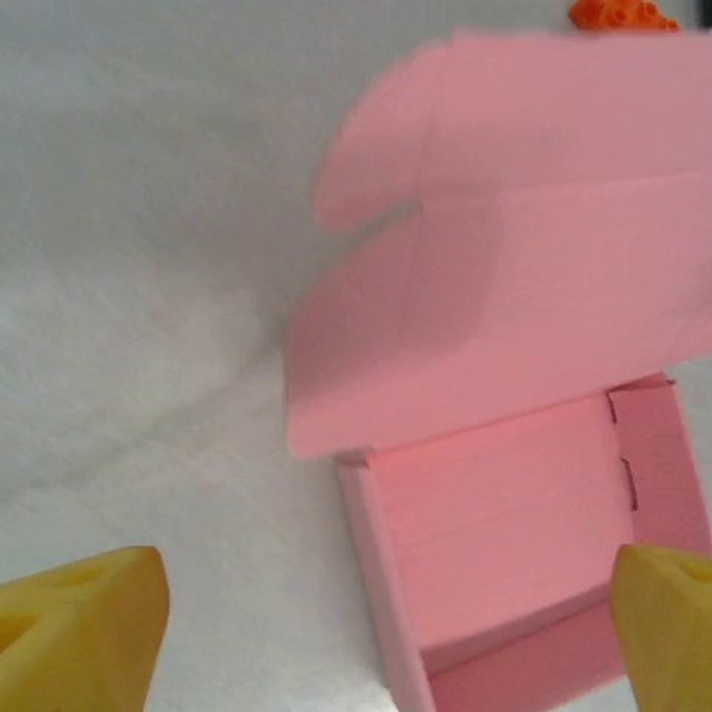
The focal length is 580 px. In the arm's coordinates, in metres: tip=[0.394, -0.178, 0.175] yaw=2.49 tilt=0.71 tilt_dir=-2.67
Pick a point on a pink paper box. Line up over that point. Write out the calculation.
Pink paper box: at (617, 221)
Going straight down, the gripper lands at: (251, 507)
Error right in the image ≈ 0.090 m
Error up in the image ≈ 0.089 m
Image right, in the arm's axes = (cos(yaw), sin(yaw)) = (cos(2.49), sin(2.49)) = (-0.795, 0.606)
Image up, in the arm's axes = (-sin(yaw), cos(yaw)) = (-0.606, -0.795)
Move = error right × image right + error up × image up = 0.090 × (-0.795, 0.606) + 0.089 × (-0.606, -0.795) = (-0.125, -0.016) m
Target = tip + move = (0.394, -0.178) + (-0.125, -0.016) = (0.269, -0.194) m
Length of the move = √((-0.125)² + (-0.016)²) = 0.126 m
Already lined up (within 0.02 m)? 0.126 ≥ 0.02, so no
